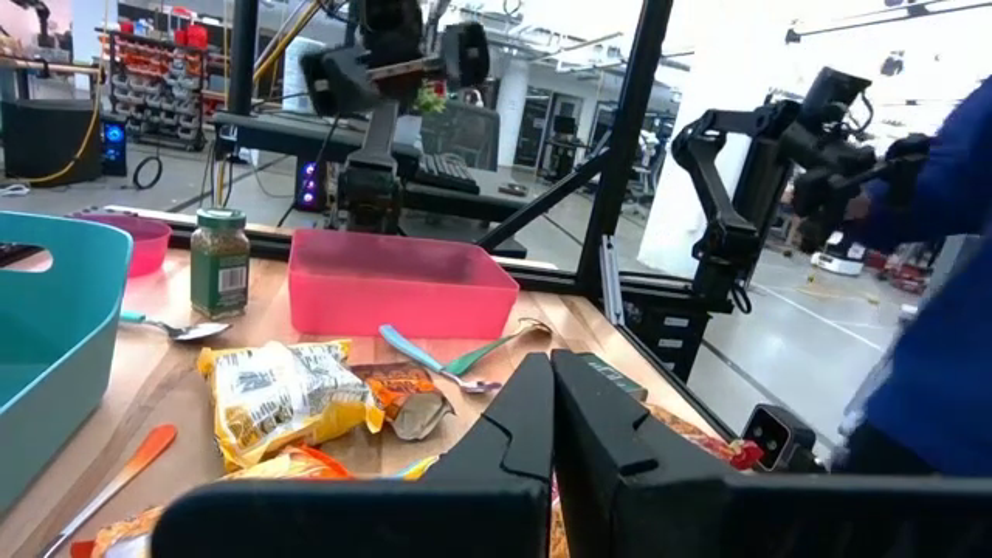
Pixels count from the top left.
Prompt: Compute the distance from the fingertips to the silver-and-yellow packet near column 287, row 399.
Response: 27.3 centimetres

